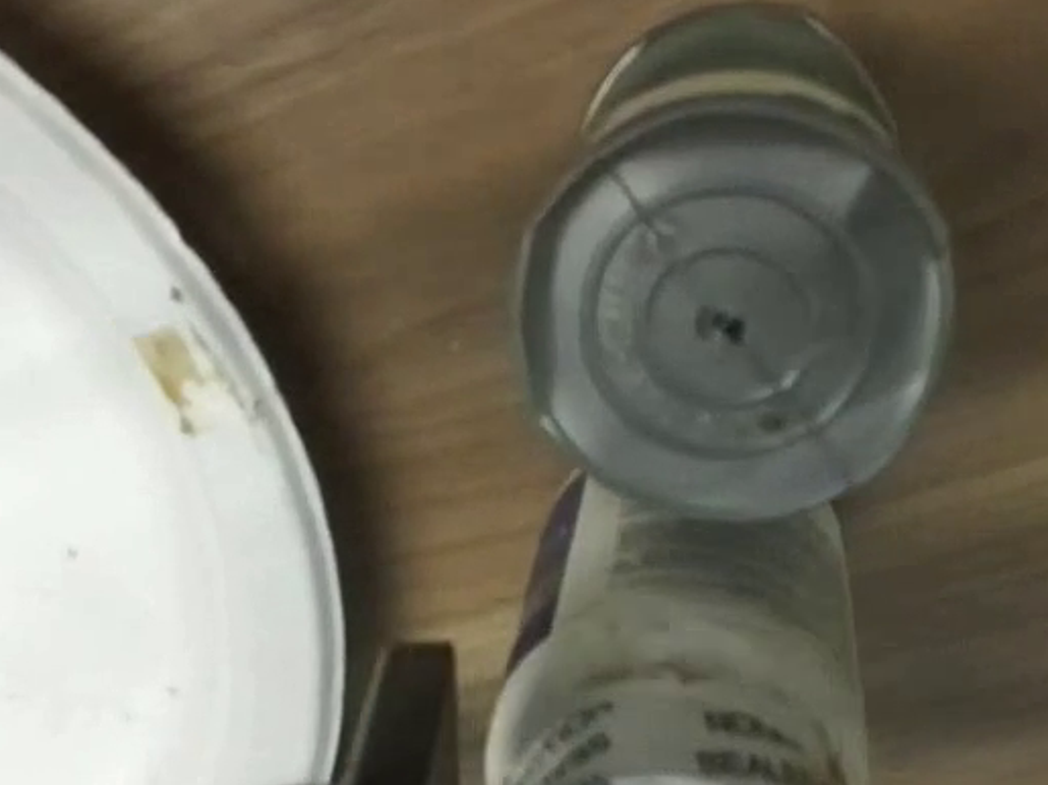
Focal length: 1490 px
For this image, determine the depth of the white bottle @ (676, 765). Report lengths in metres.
0.154 metres

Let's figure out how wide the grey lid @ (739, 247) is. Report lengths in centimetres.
4.3 centimetres

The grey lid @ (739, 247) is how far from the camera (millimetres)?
147 millimetres

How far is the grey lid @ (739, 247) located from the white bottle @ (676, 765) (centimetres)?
5.3 centimetres

